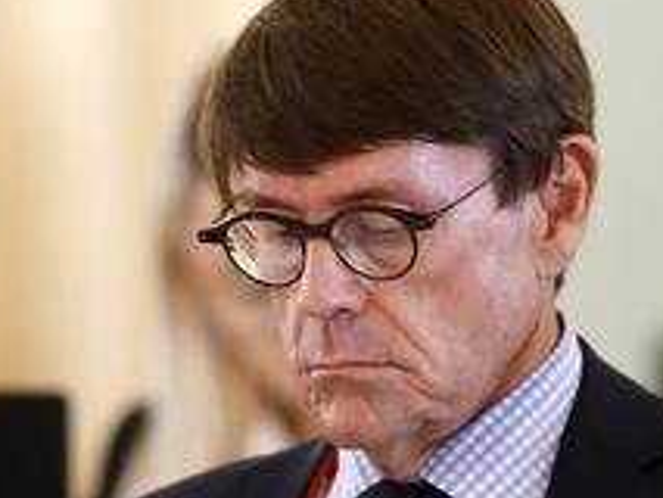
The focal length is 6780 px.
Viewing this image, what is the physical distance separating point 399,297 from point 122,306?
8.07m

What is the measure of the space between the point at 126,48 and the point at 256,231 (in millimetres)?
7869

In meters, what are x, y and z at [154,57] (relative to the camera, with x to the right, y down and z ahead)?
(-0.33, -0.36, 12.80)

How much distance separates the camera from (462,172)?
485 centimetres

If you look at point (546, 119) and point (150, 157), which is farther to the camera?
point (150, 157)

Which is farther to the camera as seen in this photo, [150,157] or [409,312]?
[150,157]

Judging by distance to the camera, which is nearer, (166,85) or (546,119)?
(546,119)

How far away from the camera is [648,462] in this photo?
16.5 ft

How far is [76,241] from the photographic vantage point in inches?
511

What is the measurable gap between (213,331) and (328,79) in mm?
5415

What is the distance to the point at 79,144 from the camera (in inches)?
509

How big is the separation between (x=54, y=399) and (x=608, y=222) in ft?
14.4

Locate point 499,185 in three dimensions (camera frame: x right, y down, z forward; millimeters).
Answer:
(121, -46, 4884)

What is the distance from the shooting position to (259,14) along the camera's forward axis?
4987 mm

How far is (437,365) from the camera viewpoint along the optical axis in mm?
4945

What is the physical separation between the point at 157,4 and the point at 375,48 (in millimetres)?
7965

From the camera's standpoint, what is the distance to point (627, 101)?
1197cm

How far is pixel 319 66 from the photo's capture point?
190 inches

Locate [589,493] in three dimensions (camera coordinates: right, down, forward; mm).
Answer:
(189, 179, 4967)

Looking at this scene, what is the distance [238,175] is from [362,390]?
0.60ft

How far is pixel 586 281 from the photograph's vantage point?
1206 centimetres
